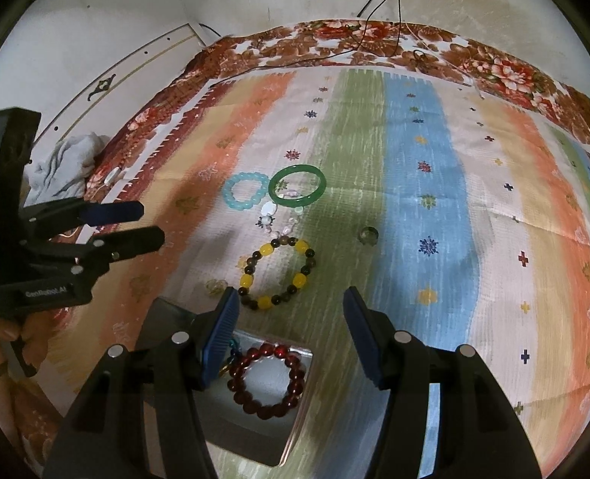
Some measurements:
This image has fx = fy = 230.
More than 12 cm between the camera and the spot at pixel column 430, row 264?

Yes

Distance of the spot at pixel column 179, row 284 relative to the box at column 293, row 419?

The distance is about 19.2 cm.

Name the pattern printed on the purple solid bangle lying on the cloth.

The solid bangle is green and plain, not purple.

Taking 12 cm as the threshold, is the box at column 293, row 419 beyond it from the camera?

Yes

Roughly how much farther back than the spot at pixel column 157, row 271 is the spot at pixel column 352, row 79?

It's 16.9 cm deeper.

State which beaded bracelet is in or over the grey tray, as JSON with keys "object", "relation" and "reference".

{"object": "dark red beaded bracelet", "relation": "in", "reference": "grey tray"}

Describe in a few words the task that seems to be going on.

Sorting bracelets into a tray

